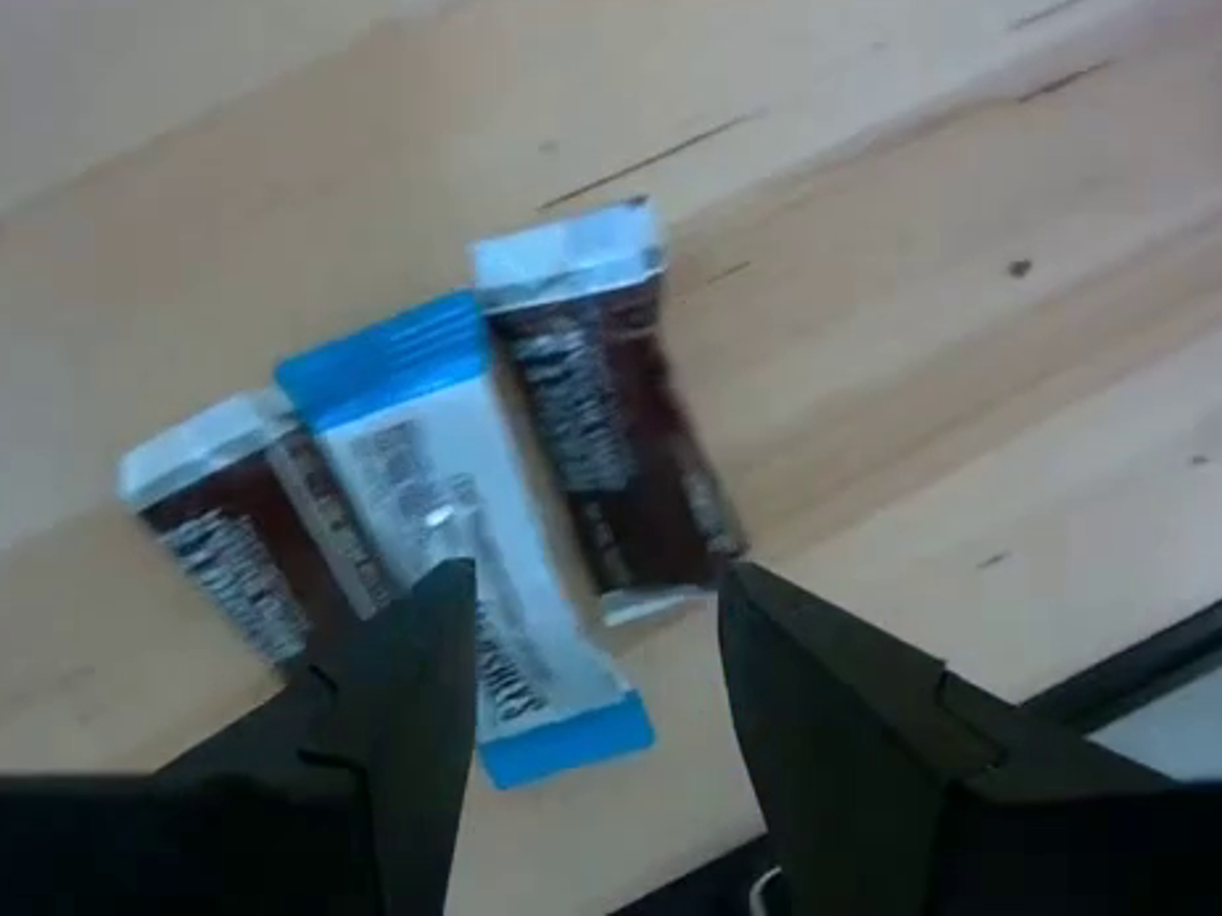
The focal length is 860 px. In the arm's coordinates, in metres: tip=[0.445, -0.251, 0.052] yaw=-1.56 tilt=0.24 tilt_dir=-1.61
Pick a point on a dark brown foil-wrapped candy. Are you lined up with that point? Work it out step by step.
Dark brown foil-wrapped candy: pixel (566, 273)
Going straight down, the gripper lands at: (535, 492)
Error right in the picture ~ 0.007 m
Error up in the picture ~ 0.035 m
Picture right, in the arm's axes = (cos(yaw), sin(yaw)) = (cos(-1.56), sin(-1.56)) = (0.011, -1.000)
Picture up, in the arm's axes = (-sin(yaw), cos(yaw)) = (1.000, 0.011)
Move = error right * picture right + error up * picture up = 0.007 * (0.011, -1.000) + 0.035 * (1.000, 0.011) = (0.035, -0.007) m
Target = tip + move = (0.445, -0.251) + (0.035, -0.007) = (0.480, -0.258) m
Length of the move = sqrt(0.035**2 + (-0.007)**2) = 0.036 m
Lined up (within 0.02 m)? 0.036 >= 0.02, so no
